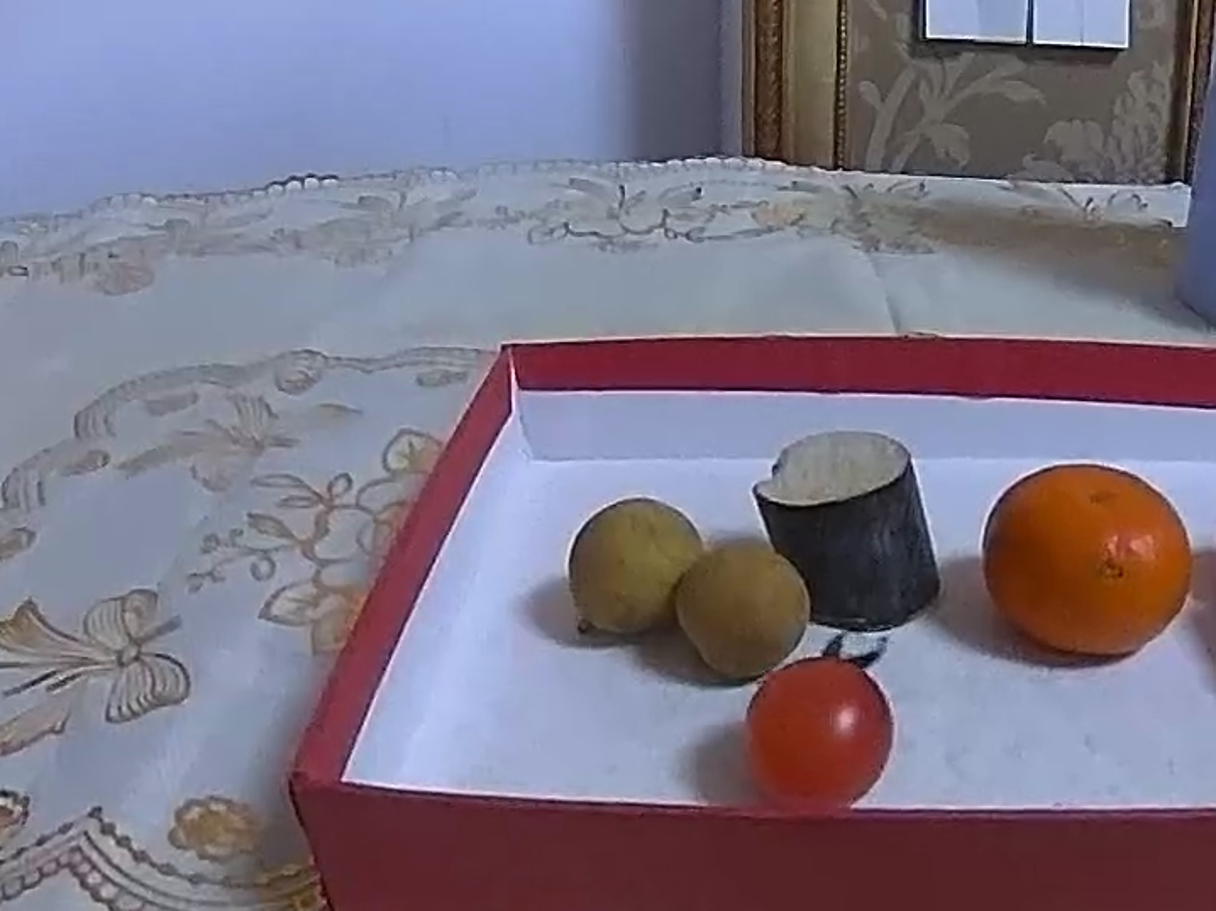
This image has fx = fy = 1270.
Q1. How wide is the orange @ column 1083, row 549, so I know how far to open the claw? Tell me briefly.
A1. In reality, the orange @ column 1083, row 549 is 4.5 cm wide.

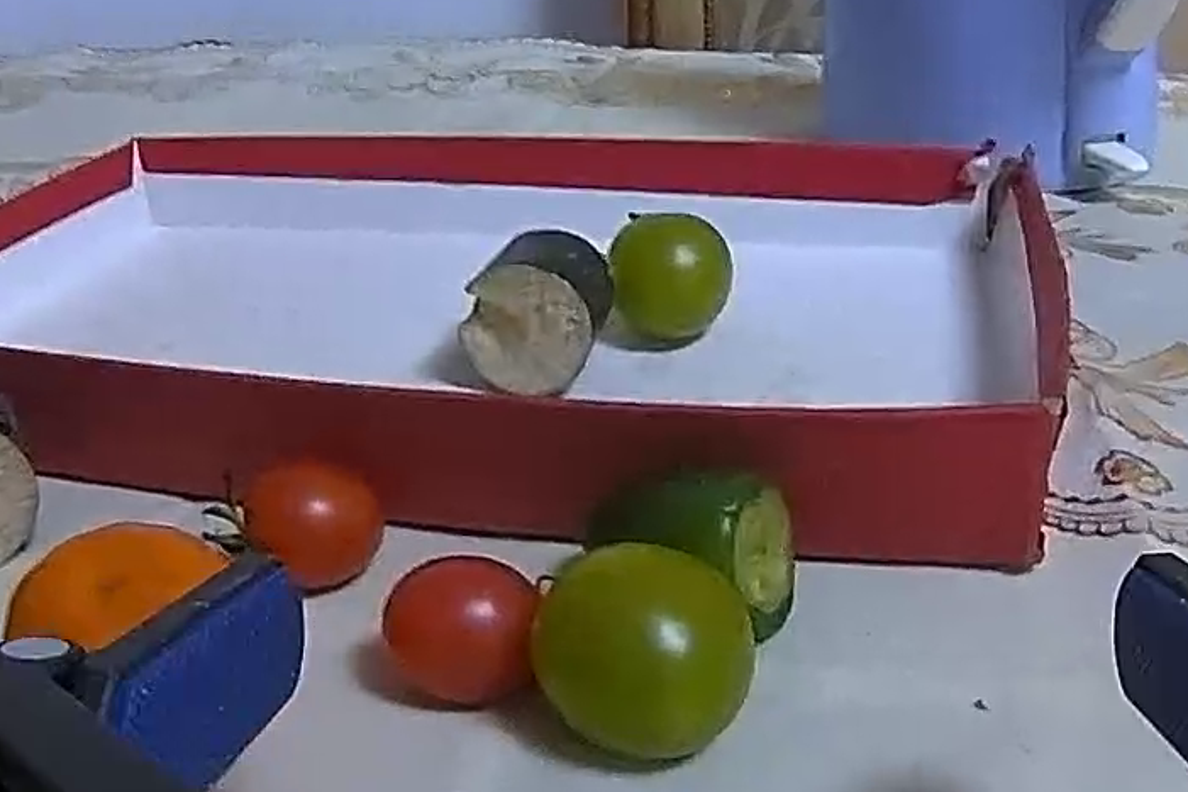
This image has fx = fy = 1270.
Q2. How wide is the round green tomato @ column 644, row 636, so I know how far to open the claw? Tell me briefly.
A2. In reality, the round green tomato @ column 644, row 636 is 3.4 cm wide.

